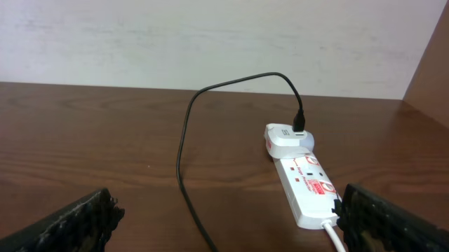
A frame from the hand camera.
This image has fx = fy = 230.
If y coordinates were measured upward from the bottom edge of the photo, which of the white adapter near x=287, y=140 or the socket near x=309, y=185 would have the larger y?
the white adapter

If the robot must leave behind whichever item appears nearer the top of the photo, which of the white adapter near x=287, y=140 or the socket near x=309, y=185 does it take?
the socket

